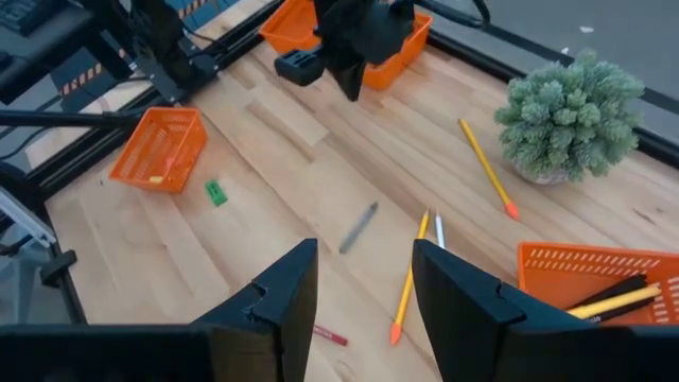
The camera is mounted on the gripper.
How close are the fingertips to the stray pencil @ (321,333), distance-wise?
35.0 centimeters.
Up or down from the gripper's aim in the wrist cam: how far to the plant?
Up by 0.5 centimeters.
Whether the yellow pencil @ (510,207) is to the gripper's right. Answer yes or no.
Yes.
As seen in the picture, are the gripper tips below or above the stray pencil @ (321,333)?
Above.
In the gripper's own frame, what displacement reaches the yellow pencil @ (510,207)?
Right by 21.5 centimeters / down by 11.9 centimeters / forward by 31.6 centimeters.
